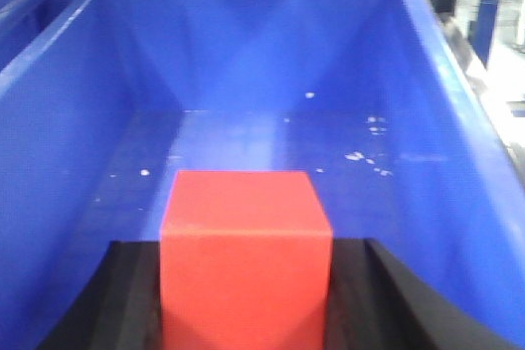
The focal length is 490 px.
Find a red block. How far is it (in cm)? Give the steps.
Position in the image: (247, 236)
Edges: (161, 271), (328, 271)
Size in the image = 328 - 161 = 167 px
Real size ≈ 3.5 cm
Distance = focal length × real size / size in the image = 490 × 3.5 / 167 = 10.3 cm
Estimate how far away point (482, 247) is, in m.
0.272
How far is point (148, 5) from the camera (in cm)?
57.2
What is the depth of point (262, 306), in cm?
10.7
